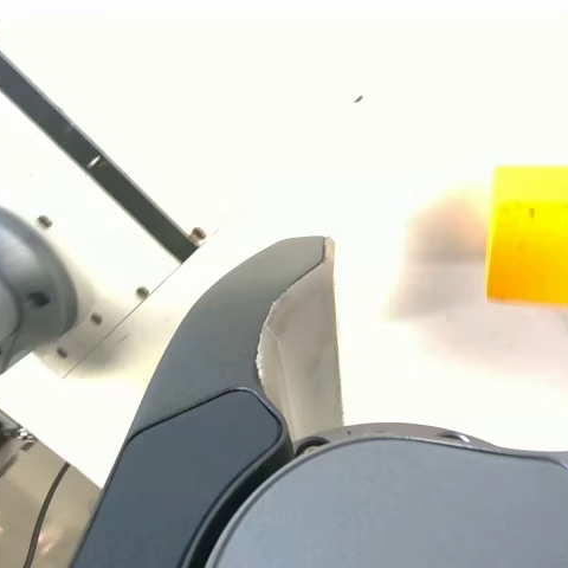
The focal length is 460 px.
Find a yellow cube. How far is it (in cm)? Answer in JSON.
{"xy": [557, 221], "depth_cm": 15.2}
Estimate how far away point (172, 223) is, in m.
0.25
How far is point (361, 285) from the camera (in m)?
0.23
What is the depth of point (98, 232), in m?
0.27
